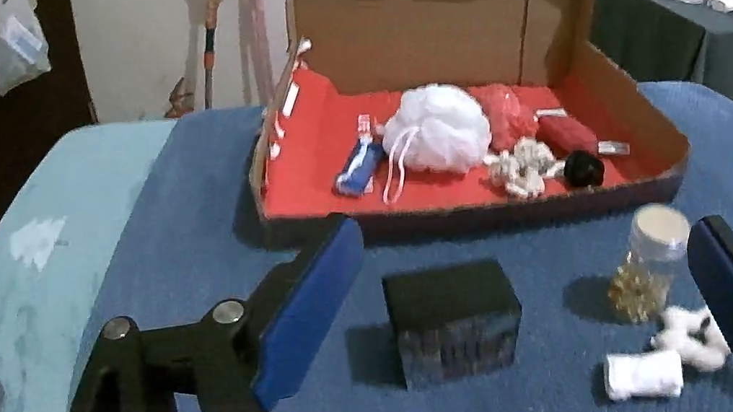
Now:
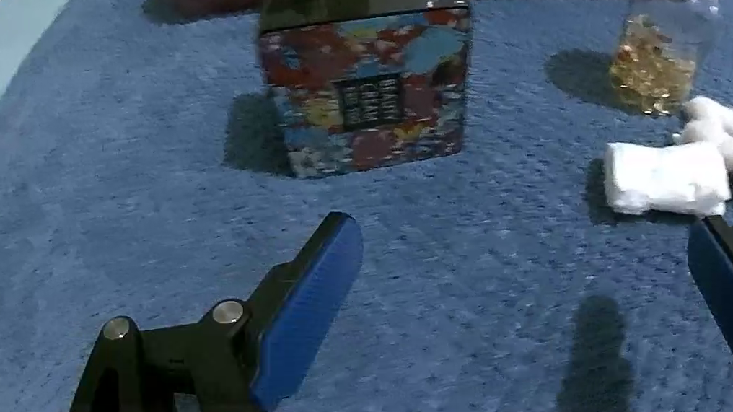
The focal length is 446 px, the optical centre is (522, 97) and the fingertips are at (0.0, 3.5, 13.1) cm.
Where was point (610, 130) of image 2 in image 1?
[608, 340]
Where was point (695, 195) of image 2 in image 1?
[661, 385]
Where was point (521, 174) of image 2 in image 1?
[550, 378]
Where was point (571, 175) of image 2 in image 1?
[583, 375]
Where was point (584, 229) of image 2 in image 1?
[592, 410]
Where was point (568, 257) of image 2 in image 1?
out of view
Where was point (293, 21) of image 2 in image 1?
[416, 324]
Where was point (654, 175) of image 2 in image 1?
[633, 377]
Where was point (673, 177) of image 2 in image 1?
[646, 377]
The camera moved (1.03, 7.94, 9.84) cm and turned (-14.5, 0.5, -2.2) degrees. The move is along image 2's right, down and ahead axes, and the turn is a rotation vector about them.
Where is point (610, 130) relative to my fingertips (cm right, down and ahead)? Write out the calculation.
Match in image 1: (608, 340)
Lens distortion: too large to triangulate
Depth ≈ 19.7 cm
Right of the camera = (x - centre x) * depth / focal length = (610 - 522) * 19.7 / 446 = 3.9 cm
Down from the camera = (y - centre y) * depth / focal length = (130 - 97) * 19.7 / 446 = 1.5 cm
Offset = (right, down, depth) - fingertips = (3.9, 1.5, 19.7) - (0.0, 3.5, 13.1) = (3.9, -2.0, 6.6) cm
Between the fingers? no
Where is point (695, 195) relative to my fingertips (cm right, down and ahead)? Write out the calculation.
Match in image 1: (661, 385)
Lens distortion: too large to triangulate
Depth ≈ 15.5 cm
Right of the camera ≈ 6.5 cm
Down from the camera ≈ 3.6 cm
Offset = (right, down, depth) - fingertips = (6.5, 3.6, 15.5) - (0.0, 3.5, 13.1) = (6.5, 0.1, 2.4) cm
Between the fingers? no
